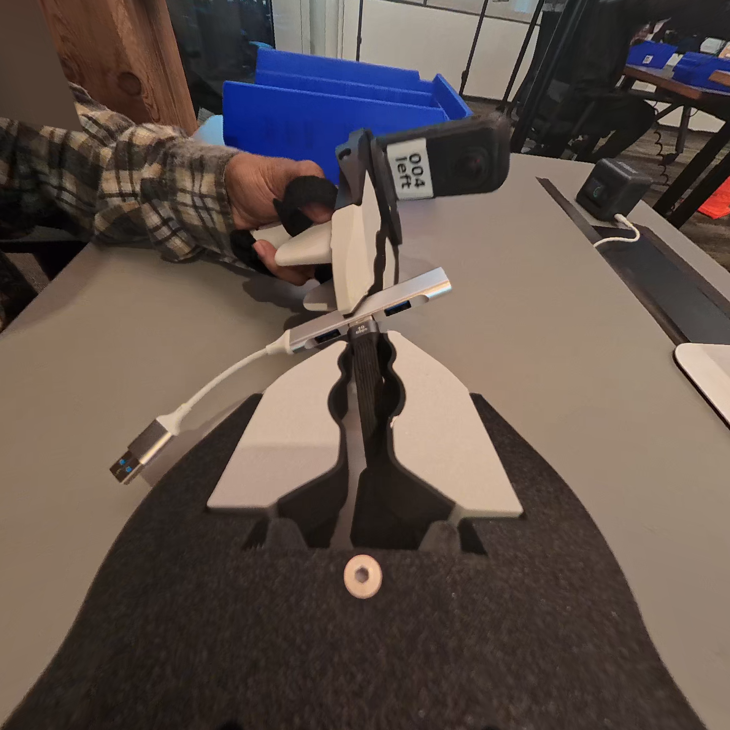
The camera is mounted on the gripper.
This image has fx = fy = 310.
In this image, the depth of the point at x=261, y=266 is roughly 234mm.
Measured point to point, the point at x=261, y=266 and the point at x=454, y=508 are 223mm apart.
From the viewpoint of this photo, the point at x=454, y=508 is 64mm away.
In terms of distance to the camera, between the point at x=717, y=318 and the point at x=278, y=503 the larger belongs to the point at x=717, y=318.
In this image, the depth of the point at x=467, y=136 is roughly 194mm.
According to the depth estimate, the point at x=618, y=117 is 1831mm from the camera.
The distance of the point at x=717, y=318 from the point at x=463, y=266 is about 286mm.
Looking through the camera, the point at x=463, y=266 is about 346mm away.
